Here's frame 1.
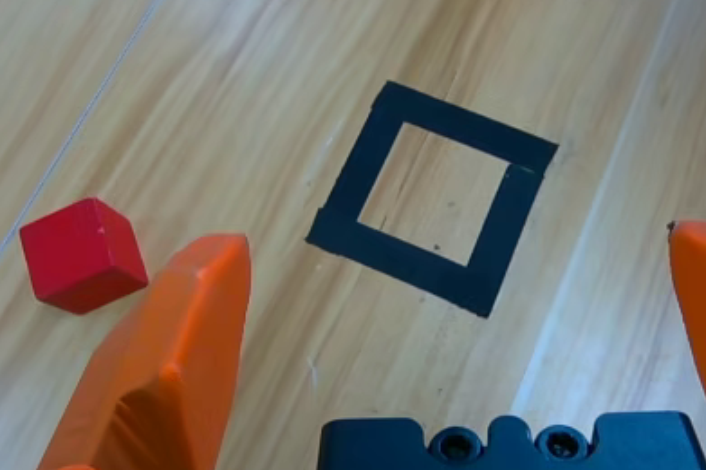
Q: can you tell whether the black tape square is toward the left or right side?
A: right
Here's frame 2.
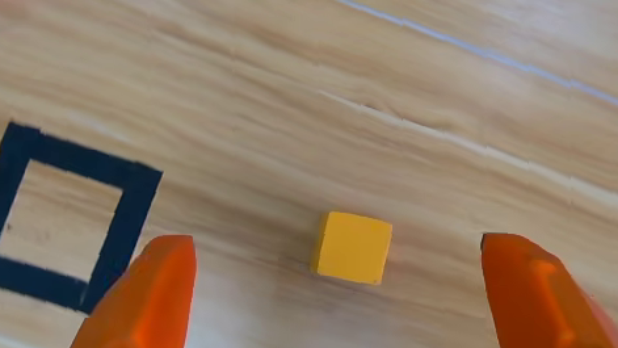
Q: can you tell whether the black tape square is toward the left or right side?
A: left
